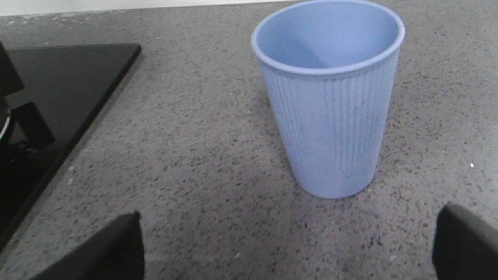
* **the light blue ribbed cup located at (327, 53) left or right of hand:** right
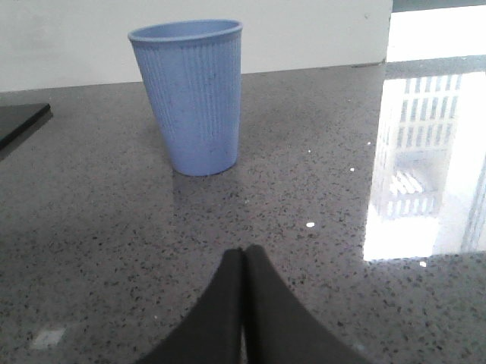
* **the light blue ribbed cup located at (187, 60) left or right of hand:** left
